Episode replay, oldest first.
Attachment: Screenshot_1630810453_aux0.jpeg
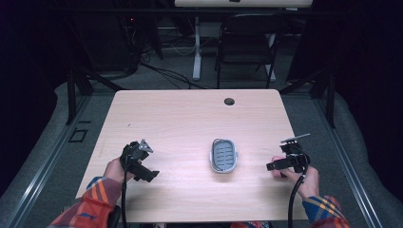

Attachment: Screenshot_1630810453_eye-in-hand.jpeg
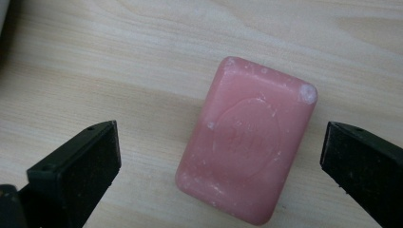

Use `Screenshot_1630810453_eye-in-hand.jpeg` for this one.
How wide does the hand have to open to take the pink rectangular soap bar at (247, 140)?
5.1 cm wide.
